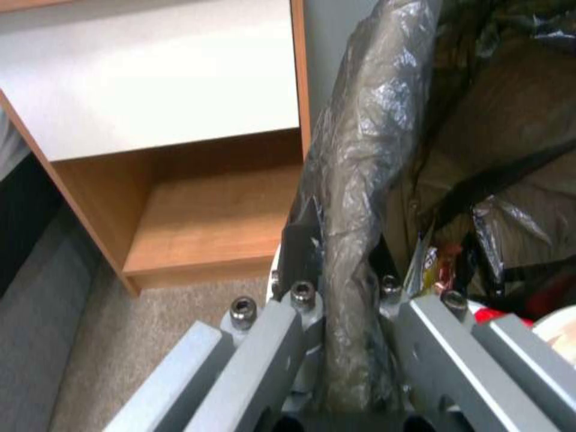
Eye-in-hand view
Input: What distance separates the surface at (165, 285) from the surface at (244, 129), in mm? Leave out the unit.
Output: 341
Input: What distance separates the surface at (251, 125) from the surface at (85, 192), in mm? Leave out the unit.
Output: 295
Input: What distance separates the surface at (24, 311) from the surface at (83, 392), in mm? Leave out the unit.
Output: 143
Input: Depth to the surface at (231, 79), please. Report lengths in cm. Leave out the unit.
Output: 34
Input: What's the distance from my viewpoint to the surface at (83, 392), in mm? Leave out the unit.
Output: 499
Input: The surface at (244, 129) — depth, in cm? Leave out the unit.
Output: 37
